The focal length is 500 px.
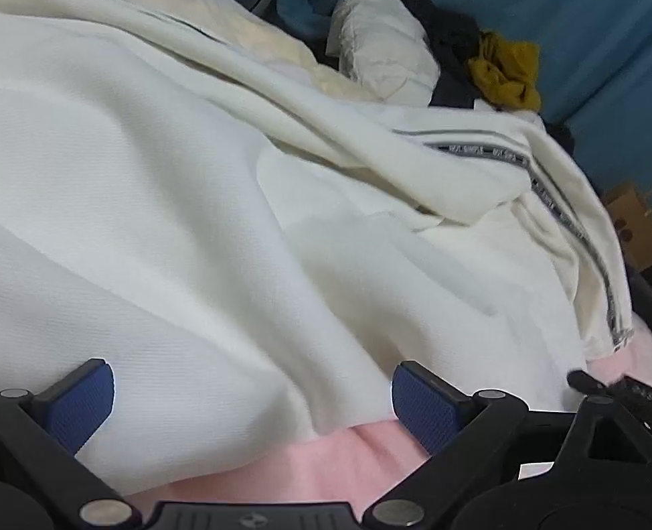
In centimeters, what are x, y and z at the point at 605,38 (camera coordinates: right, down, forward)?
(106.2, -79.9, 149.9)

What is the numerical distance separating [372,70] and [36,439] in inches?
43.93

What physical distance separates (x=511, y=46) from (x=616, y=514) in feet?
5.052

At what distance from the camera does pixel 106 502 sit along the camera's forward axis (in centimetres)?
6.1

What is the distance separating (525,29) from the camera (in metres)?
1.517

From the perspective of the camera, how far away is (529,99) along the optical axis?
1.253 m

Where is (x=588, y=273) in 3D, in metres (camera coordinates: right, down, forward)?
(0.367, 0.015, 0.630)

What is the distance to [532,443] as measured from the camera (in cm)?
8.9

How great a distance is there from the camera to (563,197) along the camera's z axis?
61.8cm

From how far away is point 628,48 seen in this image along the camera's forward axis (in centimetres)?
151.0

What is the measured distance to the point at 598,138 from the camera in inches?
68.67

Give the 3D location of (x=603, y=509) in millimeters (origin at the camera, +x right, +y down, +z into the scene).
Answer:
(41, 35, 58)

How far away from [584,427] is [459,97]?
124.2 cm

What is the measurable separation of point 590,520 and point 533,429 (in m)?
0.032

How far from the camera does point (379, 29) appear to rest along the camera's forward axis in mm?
1127

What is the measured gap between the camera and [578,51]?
1.546 meters

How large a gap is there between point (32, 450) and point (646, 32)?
2.086m

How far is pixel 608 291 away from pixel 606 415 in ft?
2.154
